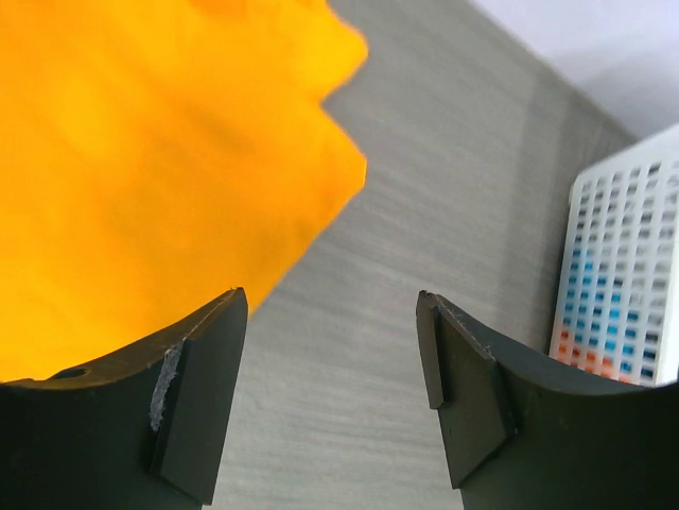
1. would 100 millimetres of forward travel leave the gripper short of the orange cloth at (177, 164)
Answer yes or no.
no
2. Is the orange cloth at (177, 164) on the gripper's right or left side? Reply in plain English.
Pretty sure it's left.
